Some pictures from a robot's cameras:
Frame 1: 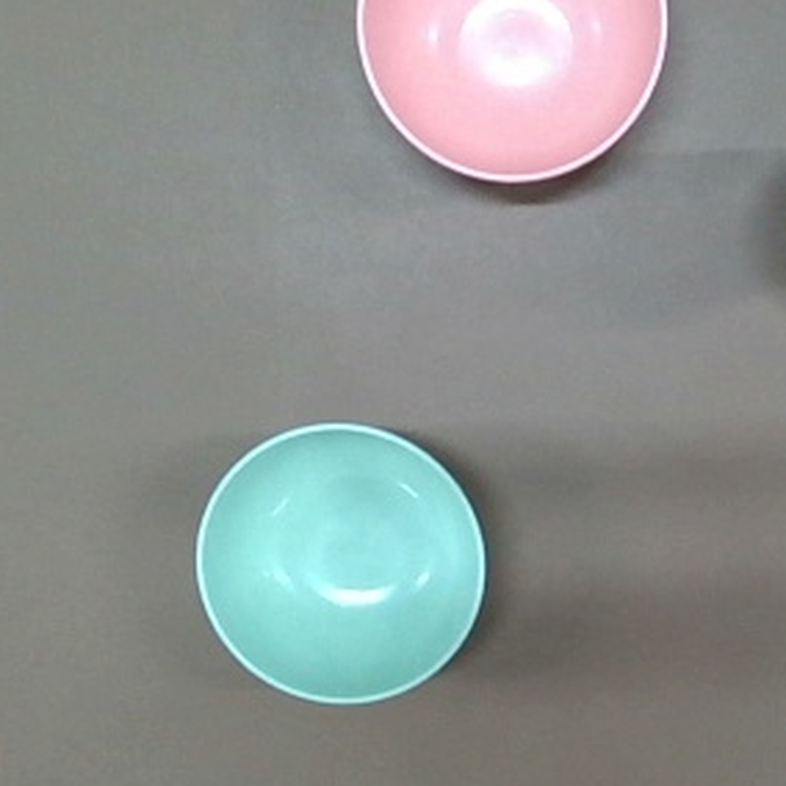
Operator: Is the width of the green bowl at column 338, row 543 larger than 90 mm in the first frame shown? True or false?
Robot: True
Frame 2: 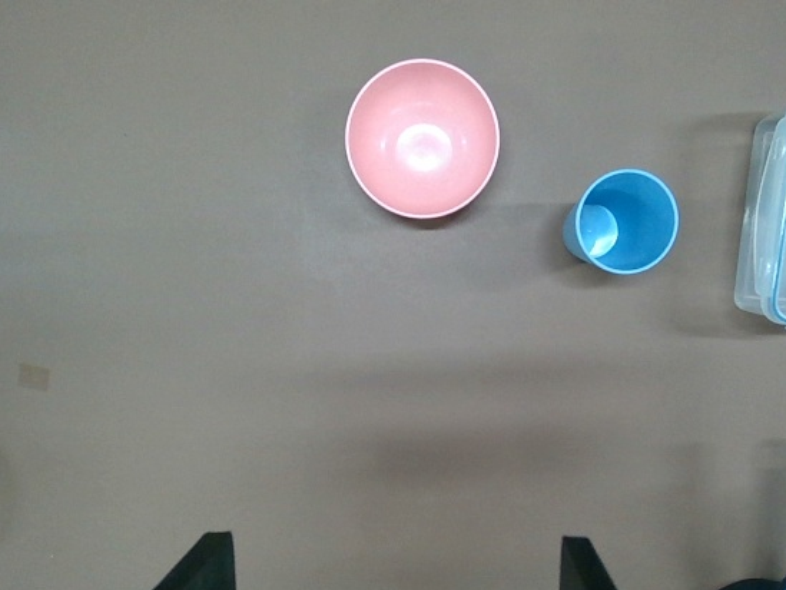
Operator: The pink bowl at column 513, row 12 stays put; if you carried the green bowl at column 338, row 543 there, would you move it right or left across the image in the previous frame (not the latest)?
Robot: Right
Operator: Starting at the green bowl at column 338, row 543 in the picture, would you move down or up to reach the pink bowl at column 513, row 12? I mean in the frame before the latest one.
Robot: Up
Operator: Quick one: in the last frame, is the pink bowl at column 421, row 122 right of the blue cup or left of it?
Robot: Left
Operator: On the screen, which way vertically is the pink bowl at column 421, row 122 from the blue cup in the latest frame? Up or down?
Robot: Up
